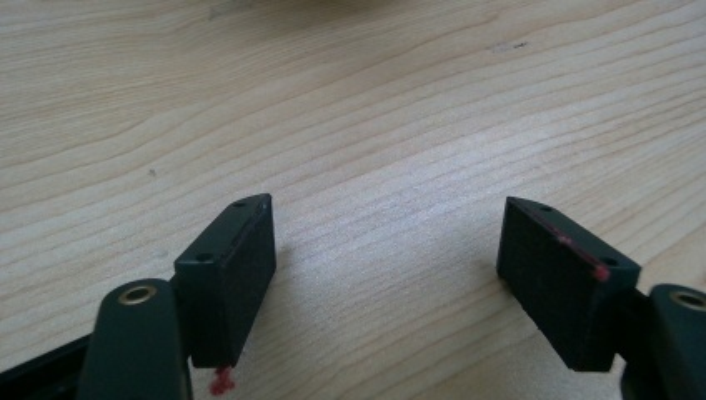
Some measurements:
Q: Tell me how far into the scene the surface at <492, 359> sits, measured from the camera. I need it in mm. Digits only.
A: 136
